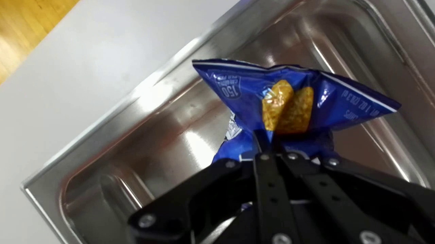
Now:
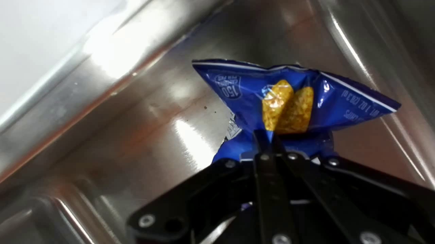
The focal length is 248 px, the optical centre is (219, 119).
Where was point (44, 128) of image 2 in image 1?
[136, 117]
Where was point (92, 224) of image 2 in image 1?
[144, 197]
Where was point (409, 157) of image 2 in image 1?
[371, 135]
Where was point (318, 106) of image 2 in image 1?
moved
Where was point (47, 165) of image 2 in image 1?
[115, 152]
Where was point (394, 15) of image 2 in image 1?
[350, 42]
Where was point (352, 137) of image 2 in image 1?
hidden
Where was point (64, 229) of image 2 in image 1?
[124, 201]
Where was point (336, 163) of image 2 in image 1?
on the gripper
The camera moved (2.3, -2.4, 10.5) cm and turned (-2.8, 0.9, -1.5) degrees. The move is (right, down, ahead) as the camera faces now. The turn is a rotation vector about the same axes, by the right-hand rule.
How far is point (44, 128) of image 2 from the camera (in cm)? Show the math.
Match in image 1: (136, 117)
Lens distortion: small
With the camera's turn undone = (136, 117) rotated by (2.8, -0.9, 1.5) degrees = (132, 103)
Shift in x = 132 - 44 = 88 px
Pixels from centre = 132 - 219 = -87 px
Depth = (focal length * move right - pixels from centre * move ahead) / shift = (248 * 2.3 - (-87) * 10.5) / 88 = (570.4 - (-913.5)) / 88 = 1483.9 / 88 = 16.9 cm
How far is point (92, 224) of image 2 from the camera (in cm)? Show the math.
Match in image 1: (144, 197)
Lens distortion: small
With the camera's turn undone = (144, 197) rotated by (2.8, -0.9, 1.5) degrees = (139, 182)
Shift in x = 139 - 92 = 47 px
Pixels from centre = 139 - 219 = -80 px
Depth = (focal length * move right - pixels from centre * move ahead) / shift = (248 * 2.3 - (-80) * 10.5) / 47 = (570.4 - (-840)) / 47 = 1410.4 / 47 = 30.0 cm
